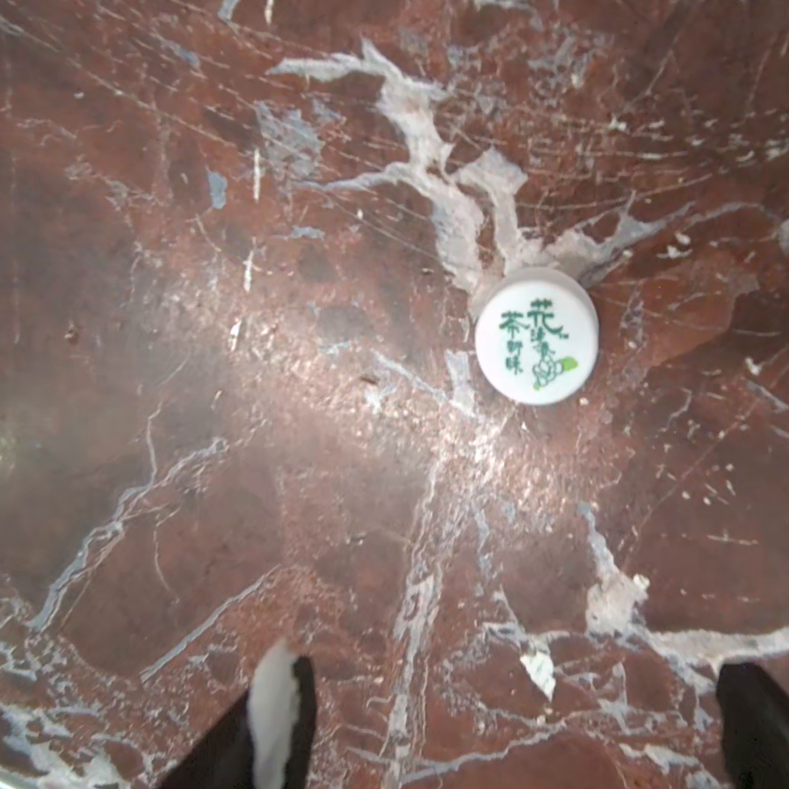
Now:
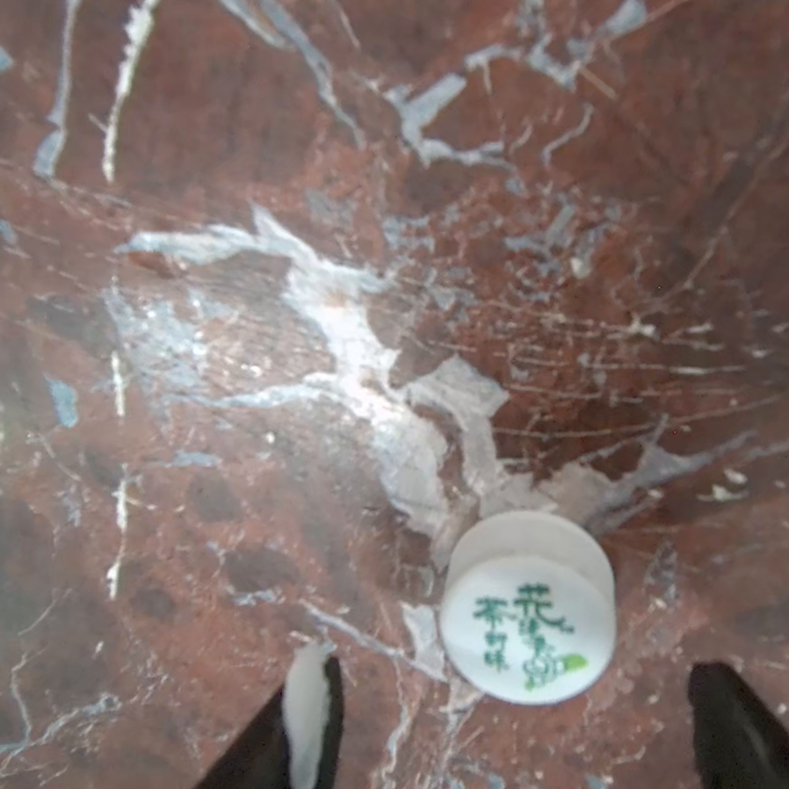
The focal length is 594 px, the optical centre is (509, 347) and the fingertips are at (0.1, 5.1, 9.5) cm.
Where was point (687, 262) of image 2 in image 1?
[647, 76]
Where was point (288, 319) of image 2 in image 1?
[379, 122]
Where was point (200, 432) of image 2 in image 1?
[311, 211]
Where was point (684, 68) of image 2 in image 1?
out of view
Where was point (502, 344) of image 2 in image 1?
[523, 138]
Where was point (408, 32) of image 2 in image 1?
out of view
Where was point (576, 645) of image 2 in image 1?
[570, 350]
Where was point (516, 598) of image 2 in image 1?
[529, 311]
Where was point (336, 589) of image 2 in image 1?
[398, 339]
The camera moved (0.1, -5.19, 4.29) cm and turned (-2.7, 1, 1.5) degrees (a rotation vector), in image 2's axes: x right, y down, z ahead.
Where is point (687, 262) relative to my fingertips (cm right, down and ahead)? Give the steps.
In image 1: (647, 76)
Lens distortion: small, but non-square pixels can throw off triangulation
Depth by eye: about 8.7 cm
Right of the camera = (x - centre x) * depth / focal length = (687 - 509) * 8.7 / 594 = 2.6 cm
Down from the camera = (y - centre y) * depth / focal length = (262 - 347) * 8.7 / 594 = -1.2 cm
From the fingertips = (right, down, depth) - fingertips = (2.6, -1.2, 8.7) - (0.1, 5.1, 9.5) = (2.5, -6.3, -0.8) cm
Is that point where the fingertips would close? no
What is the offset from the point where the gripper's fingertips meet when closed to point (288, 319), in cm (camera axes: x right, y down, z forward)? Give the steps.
In image 1: (379, 122)
Lens distortion: small, but non-square pixels can throw off triangulation
Depth by eye: about 9.6 cm
Right of the camera = (x - centre x) * depth / focal length = (288 - 509) * 9.6 / 594 = -3.6 cm
Down from the camera = (y - centre y) * depth / focal length = (319 - 347) * 9.6 / 594 = -0.5 cm
From the fingertips = (right, down, depth) - fingertips = (-3.6, -0.5, 9.6) - (0.1, 5.1, 9.5) = (-3.7, -5.6, 0.1) cm
Is that point where the fingertips would close? no
